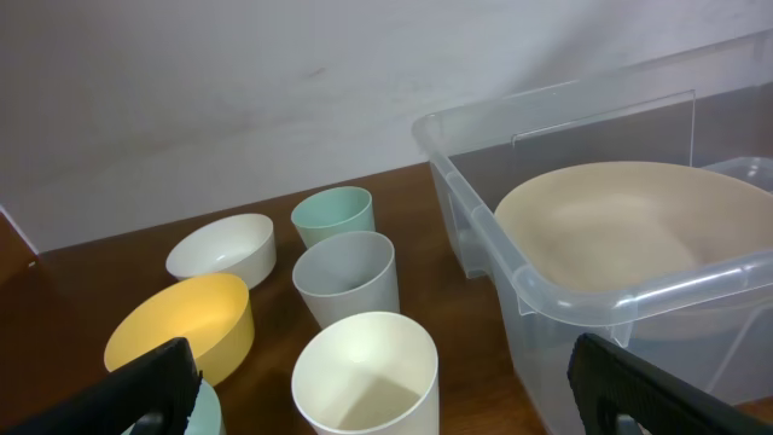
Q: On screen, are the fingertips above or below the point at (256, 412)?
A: Above.
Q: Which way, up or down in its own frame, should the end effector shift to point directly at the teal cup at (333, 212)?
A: Down.
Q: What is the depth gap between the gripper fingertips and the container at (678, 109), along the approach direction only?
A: Approximately 13.1 in.
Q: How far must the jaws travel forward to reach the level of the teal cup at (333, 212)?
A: Approximately 11.4 in.
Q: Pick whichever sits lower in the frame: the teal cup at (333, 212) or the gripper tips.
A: The gripper tips.
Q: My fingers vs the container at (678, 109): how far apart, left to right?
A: Right 11.6 in.
